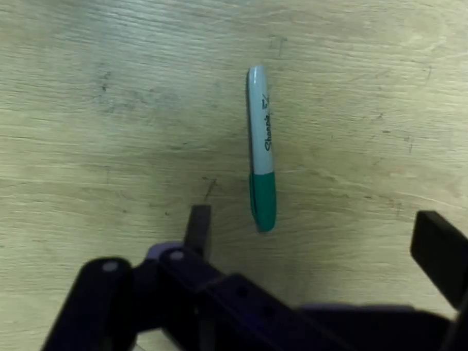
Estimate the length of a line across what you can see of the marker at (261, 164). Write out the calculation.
True size ≈ 13.9 cm
Edges: (257, 65), (264, 232)
Size in the image = √((264 - 257)² + (232 - 65)²) = 167 px
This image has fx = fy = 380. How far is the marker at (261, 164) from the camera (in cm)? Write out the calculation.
Depth = focal length × true size / size in the image = 380 × 13.9 / 167 = 31.6 cm
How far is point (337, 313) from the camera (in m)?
0.094
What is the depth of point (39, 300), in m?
0.340
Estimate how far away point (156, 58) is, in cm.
29.7
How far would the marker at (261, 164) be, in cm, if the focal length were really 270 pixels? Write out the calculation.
Depth = focal length × true size / size in the image = 270 × 13.9 / 167 = 22.5 cm
